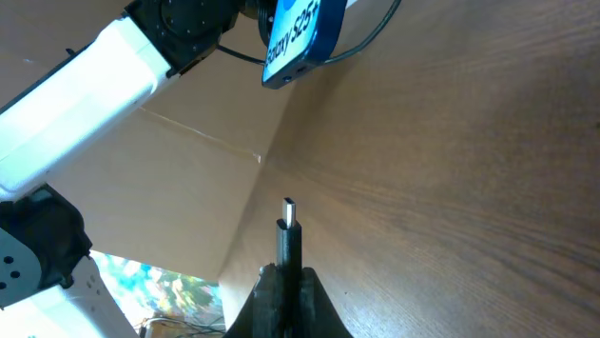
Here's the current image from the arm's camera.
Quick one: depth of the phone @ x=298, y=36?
10.3cm or so.

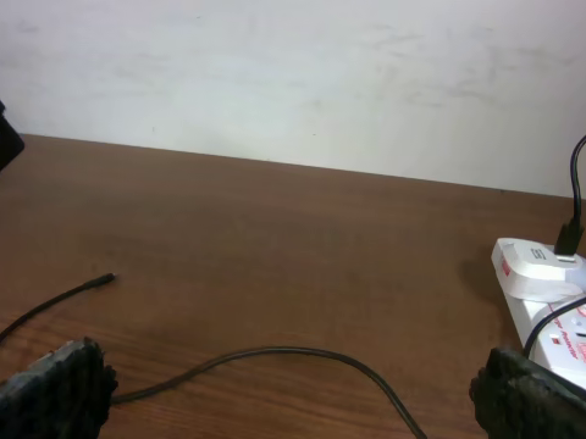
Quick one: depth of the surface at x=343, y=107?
56.9cm or so.

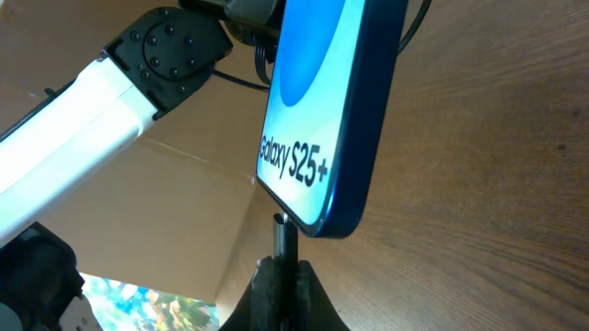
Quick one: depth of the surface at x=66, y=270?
29.5cm or so.

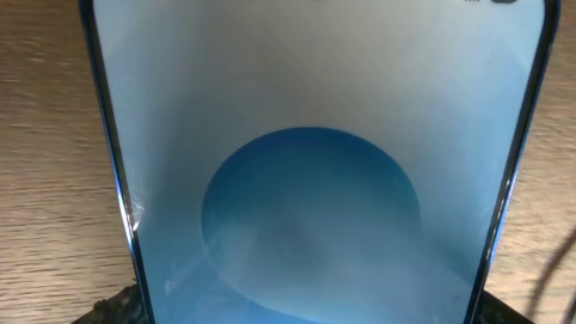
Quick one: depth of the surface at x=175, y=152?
6.9cm or so.

